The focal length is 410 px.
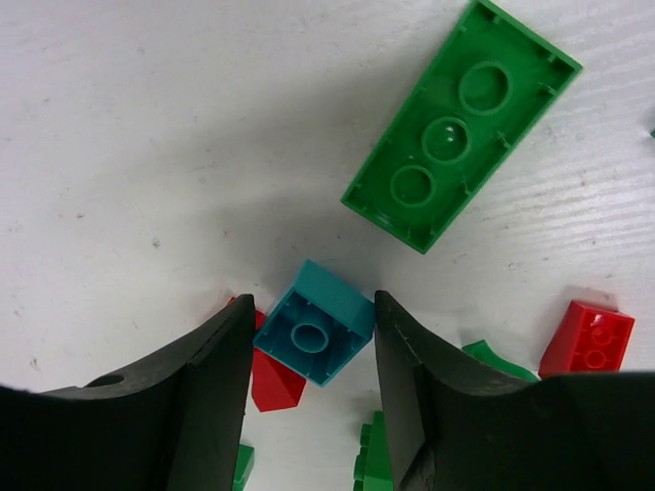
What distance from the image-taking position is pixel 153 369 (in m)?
0.080

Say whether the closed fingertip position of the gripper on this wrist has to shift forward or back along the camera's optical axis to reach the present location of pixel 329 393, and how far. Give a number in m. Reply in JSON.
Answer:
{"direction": "forward", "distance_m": 0.032}

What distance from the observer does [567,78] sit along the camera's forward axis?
0.317ft

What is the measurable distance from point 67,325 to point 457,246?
0.622 feet

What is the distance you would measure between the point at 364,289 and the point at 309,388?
0.061 meters

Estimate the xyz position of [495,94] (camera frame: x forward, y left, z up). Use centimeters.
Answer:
(10.5, -4.3, 4.0)

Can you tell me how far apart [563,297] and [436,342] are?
2.69 inches

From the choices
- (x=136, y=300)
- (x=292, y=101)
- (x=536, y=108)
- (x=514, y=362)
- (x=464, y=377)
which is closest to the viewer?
(x=464, y=377)

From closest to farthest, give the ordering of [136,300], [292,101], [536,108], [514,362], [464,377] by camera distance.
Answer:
[464,377], [536,108], [292,101], [514,362], [136,300]

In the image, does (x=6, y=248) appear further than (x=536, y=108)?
Yes

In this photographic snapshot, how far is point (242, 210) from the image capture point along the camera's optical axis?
148 millimetres

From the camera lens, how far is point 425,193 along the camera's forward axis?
121 millimetres

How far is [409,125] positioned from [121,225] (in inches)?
4.75

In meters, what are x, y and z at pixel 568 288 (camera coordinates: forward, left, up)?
(0.135, -0.080, -0.014)

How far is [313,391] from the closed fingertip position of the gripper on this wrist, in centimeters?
5.7

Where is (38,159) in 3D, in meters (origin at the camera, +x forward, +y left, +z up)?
(0.157, 0.114, 0.035)

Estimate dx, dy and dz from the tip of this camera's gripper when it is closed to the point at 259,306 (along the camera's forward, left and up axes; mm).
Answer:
(18, 24, -5)

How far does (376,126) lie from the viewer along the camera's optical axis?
0.124 meters

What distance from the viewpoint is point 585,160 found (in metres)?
0.116

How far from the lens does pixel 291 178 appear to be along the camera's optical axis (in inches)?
5.43

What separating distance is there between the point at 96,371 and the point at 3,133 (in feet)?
0.405

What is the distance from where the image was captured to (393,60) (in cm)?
11.5

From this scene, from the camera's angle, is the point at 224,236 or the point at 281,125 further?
the point at 224,236

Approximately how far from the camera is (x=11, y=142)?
0.511 ft

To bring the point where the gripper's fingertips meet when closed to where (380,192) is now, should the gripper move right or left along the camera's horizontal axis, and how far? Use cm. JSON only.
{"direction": "right", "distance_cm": 2.1}

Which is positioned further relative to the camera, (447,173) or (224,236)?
(224,236)

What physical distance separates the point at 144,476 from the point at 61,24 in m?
0.141
